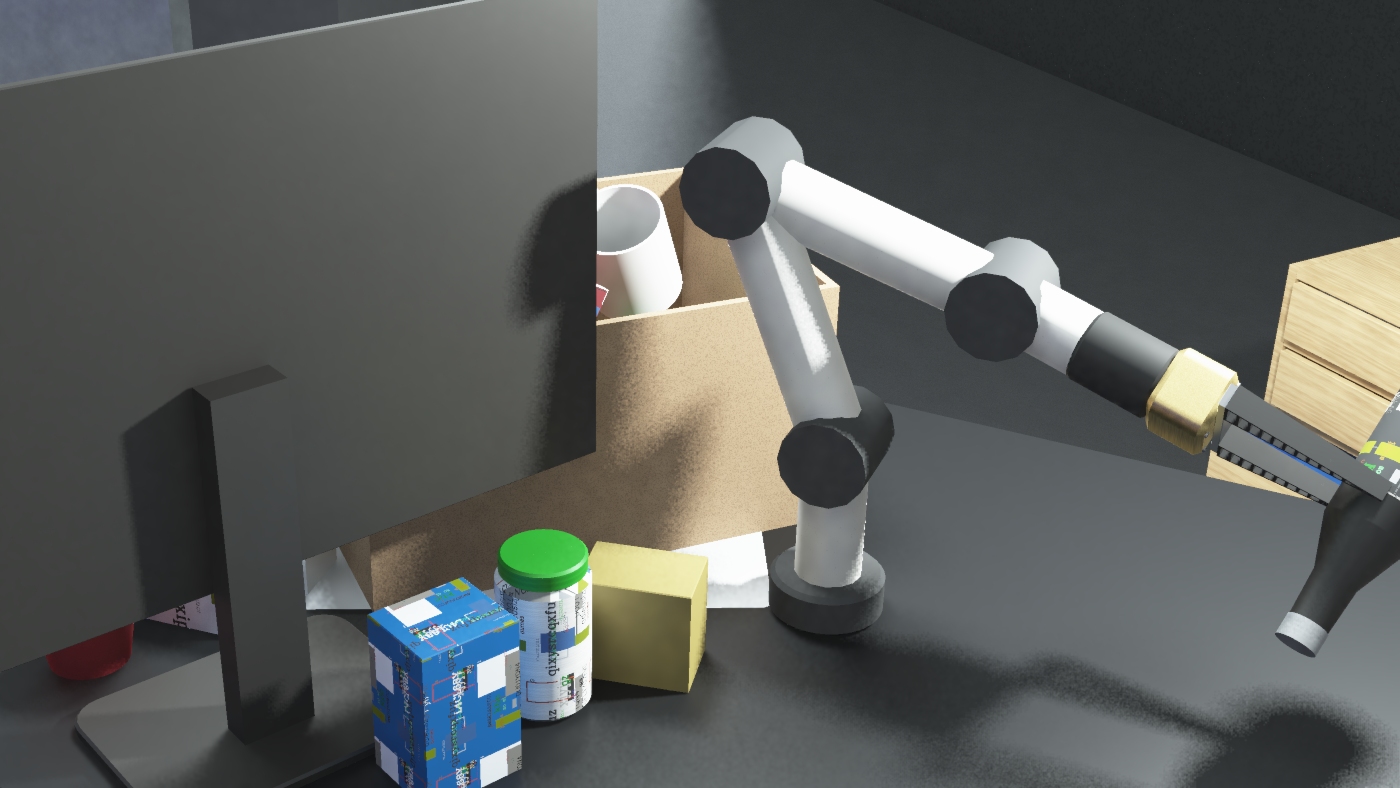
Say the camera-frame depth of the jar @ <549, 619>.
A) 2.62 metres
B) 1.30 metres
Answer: B) 1.30 metres
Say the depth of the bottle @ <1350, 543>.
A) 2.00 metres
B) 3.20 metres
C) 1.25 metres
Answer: C) 1.25 metres
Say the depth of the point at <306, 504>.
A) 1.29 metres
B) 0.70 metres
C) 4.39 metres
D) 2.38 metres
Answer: A) 1.29 metres
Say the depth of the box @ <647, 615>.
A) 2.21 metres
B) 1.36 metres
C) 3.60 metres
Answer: B) 1.36 metres
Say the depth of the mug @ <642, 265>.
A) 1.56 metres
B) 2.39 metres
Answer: A) 1.56 metres
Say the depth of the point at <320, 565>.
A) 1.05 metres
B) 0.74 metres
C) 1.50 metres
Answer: C) 1.50 metres
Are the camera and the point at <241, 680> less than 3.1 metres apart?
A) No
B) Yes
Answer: B) Yes
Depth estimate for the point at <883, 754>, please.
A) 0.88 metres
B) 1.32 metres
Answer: B) 1.32 metres
